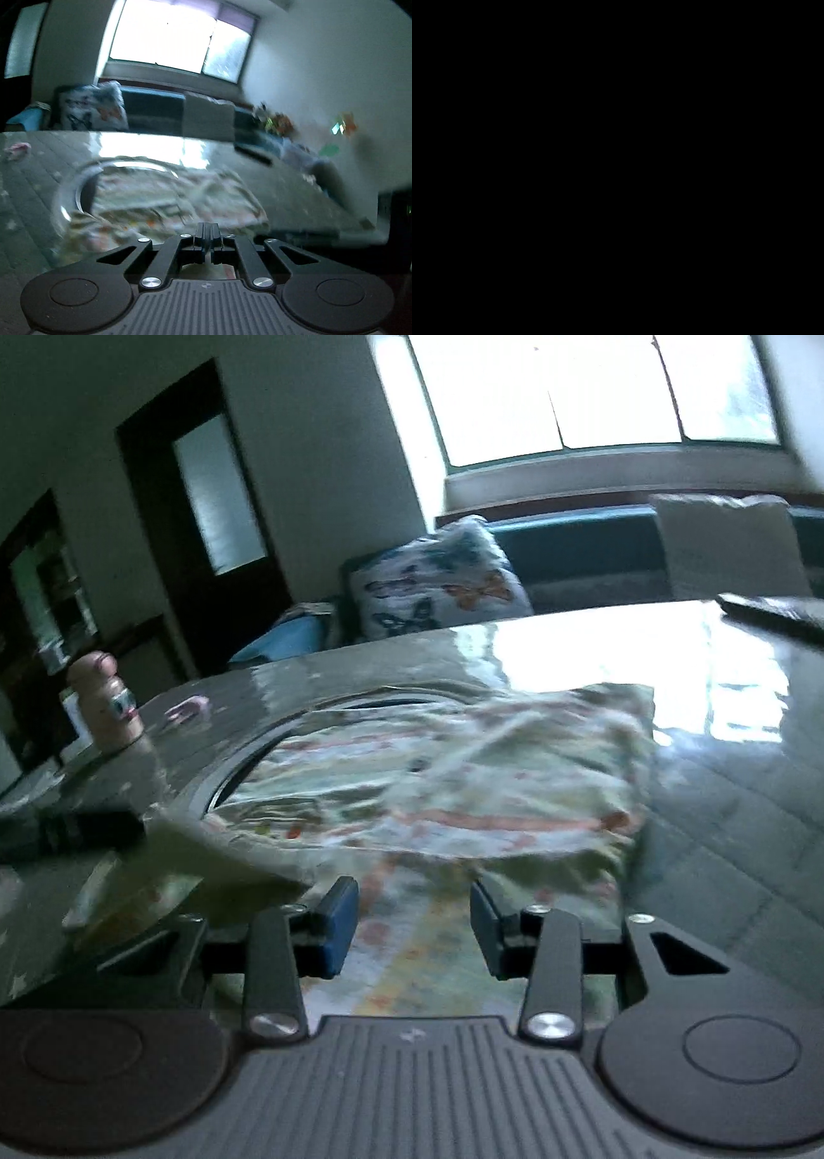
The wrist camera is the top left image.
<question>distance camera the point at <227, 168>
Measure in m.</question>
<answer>about 0.562 m</answer>
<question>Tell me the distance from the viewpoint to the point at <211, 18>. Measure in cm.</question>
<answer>about 212.0 cm</answer>
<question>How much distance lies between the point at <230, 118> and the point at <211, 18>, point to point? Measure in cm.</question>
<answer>about 178.4 cm</answer>
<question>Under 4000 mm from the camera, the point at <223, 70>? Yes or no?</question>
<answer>yes</answer>
